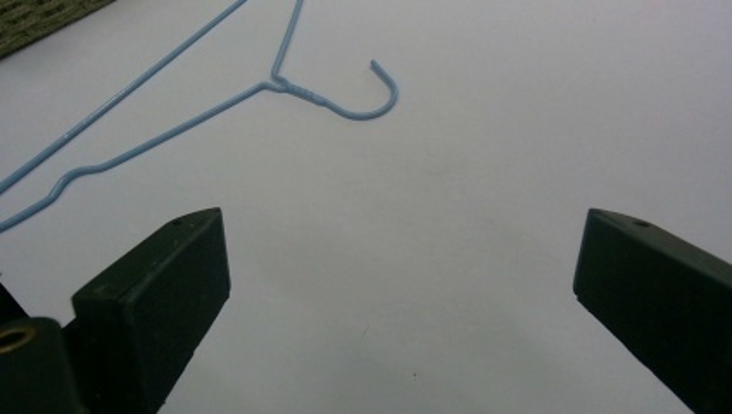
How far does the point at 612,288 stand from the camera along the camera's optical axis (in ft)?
0.273

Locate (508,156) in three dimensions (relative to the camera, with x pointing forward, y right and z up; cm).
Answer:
(23.9, 9.1, 3.2)

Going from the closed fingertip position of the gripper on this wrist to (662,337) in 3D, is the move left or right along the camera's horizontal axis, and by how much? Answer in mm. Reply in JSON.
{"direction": "right", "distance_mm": 49}

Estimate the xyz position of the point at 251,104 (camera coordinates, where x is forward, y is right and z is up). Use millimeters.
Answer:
(282, -86, 77)

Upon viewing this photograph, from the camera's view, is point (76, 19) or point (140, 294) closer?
point (140, 294)

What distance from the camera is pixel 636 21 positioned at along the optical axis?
305 mm

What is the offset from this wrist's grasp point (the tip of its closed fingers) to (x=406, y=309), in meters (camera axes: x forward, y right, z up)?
(0.079, 0.012, -0.046)

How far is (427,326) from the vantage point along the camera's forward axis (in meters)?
0.186

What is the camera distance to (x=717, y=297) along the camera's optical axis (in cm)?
6.2

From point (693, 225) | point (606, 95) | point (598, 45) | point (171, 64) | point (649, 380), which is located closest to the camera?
point (649, 380)

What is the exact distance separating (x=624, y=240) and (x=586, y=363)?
0.400 feet

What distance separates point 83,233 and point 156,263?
0.209m

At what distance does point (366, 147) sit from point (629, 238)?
0.613ft

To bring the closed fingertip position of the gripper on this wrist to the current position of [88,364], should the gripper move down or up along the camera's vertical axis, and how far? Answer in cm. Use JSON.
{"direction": "down", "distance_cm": 1.9}

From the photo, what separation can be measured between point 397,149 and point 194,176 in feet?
0.445

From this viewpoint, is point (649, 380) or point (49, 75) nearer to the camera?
point (649, 380)

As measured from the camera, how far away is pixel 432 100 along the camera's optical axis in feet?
0.889

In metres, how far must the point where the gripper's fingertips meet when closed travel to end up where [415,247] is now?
0.100

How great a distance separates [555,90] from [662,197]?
3.96 inches

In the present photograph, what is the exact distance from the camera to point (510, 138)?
0.810 feet

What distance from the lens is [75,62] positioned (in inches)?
12.77

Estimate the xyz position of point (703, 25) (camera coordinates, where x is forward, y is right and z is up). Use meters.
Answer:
(0.295, 0.267, 0.143)

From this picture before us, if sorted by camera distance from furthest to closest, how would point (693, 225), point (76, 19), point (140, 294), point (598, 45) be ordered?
1. point (76, 19)
2. point (598, 45)
3. point (693, 225)
4. point (140, 294)

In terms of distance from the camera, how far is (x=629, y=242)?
7.8 cm

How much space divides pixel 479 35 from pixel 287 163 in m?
0.194

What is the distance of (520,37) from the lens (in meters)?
0.304
